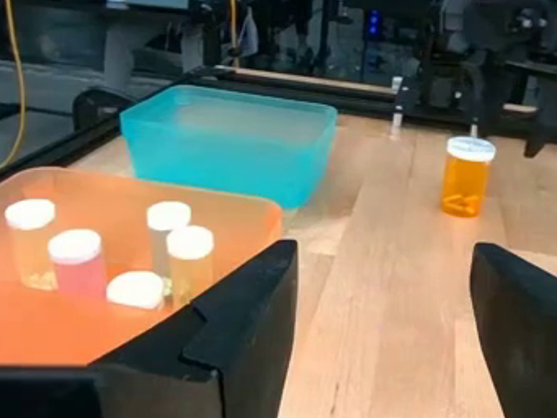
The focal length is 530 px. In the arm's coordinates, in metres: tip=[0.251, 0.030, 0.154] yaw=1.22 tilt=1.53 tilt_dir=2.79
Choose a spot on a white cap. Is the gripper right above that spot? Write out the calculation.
White cap: pixel (31, 213)
Spot straight below the gripper: below the picture
Error right in the picture: about -0.188 m
Error up in the picture: about 0.193 m
Picture right, in the arm's axes = (cos(yaw), sin(yaw)) = (cos(1.22), sin(1.22)) = (0.344, 0.939)
Picture up, in the arm's axes = (-sin(yaw), cos(yaw)) = (-0.939, 0.344)
Move = error right * picture right + error up * picture up = -0.188 * (0.344, 0.939) + 0.193 * (-0.939, 0.344) = (-0.246, -0.110) m
Target = tip + move = (0.251, 0.030) + (-0.246, -0.110) = (0.005, -0.080) m
Distance to move = sqrt((-0.246)^2 + (-0.110)^2) = 0.269 m
Lined up (within 0.02 m)? 0.269 >= 0.02, so no
